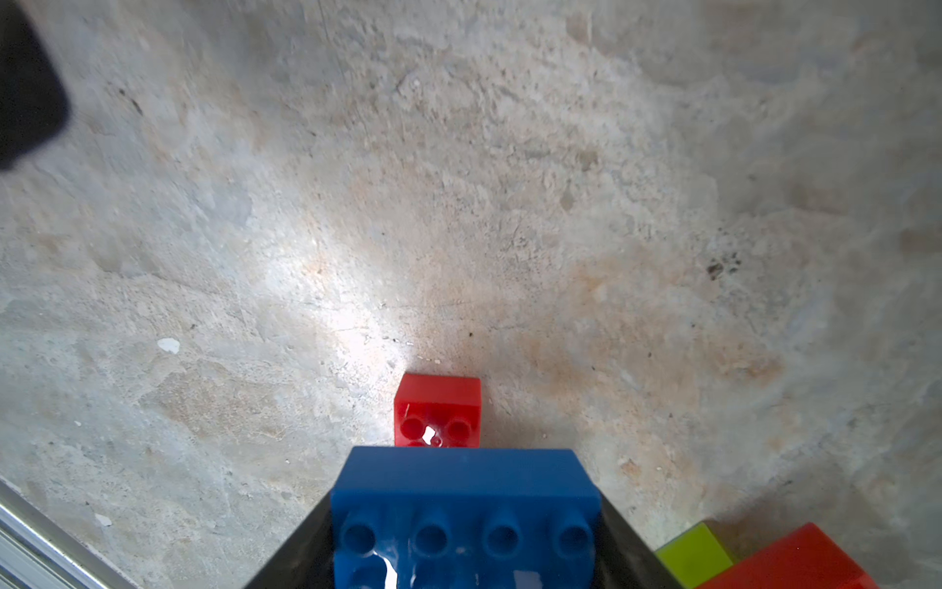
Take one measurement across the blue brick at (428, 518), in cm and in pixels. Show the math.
Physical size ~ 5.8 cm
Opposite edges: (332, 518), (598, 518)
Size in pixels = 598 - 332 = 266 px
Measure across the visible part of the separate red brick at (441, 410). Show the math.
Physical size ~ 3.1 cm
Opposite edges: (394, 409), (480, 411)
Size in pixels = sqrt((480 - 394)**2 + (411 - 409)**2) = 86 px
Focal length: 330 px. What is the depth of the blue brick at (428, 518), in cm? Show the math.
Depth = focal length * physical size / size in pixels = 330 * 5.8 / 266 = 7.2 cm
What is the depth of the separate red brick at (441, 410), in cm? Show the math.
Depth = focal length * physical size / size in pixels = 330 * 3.1 / 86 = 11.9 cm
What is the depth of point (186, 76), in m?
0.12
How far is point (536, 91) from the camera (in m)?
0.11
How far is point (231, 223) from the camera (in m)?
0.13
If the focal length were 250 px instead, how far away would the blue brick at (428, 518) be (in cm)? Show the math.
Depth = focal length * physical size / size in pixels = 250 * 5.8 / 266 = 5.5 cm
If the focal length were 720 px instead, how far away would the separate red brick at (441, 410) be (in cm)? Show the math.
Depth = focal length * physical size / size in pixels = 720 * 3.1 / 86 = 26.0 cm
